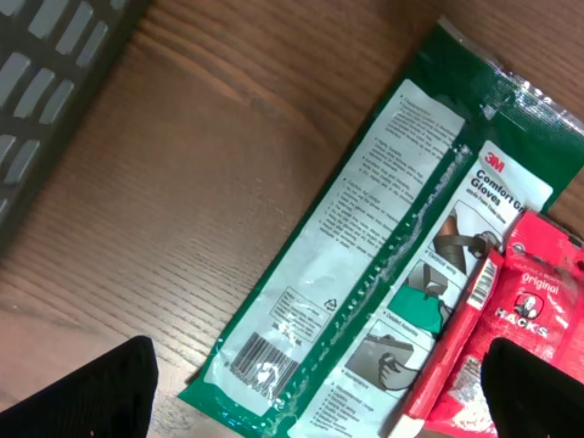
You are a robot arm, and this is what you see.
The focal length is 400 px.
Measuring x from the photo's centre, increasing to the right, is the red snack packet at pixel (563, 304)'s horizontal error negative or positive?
Positive.

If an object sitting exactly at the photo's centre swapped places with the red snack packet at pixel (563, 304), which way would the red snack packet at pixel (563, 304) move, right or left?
Left.

